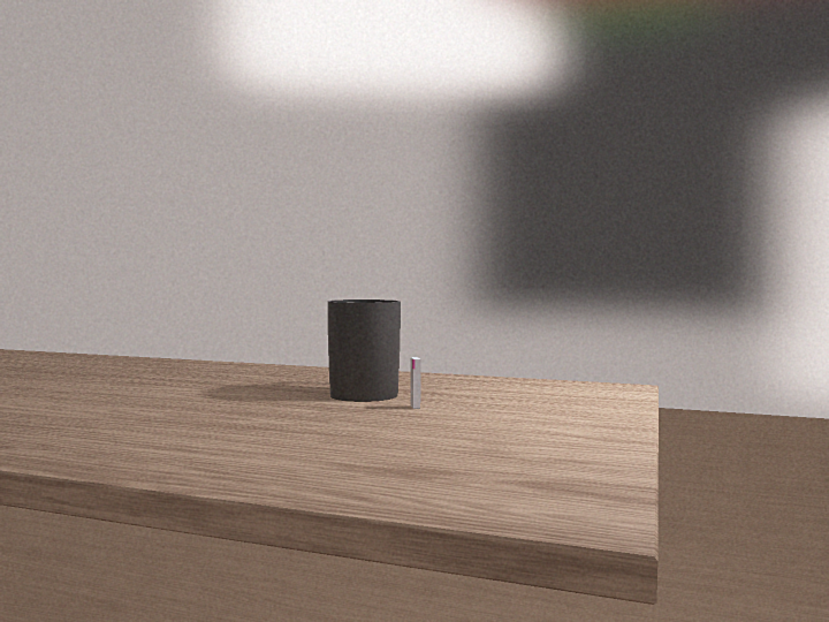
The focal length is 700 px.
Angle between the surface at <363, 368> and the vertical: 2 degrees
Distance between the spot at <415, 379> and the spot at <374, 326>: 9 centimeters
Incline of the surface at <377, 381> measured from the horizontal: 88 degrees
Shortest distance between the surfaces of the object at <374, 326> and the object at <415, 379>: 5 centimeters
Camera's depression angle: 3 degrees
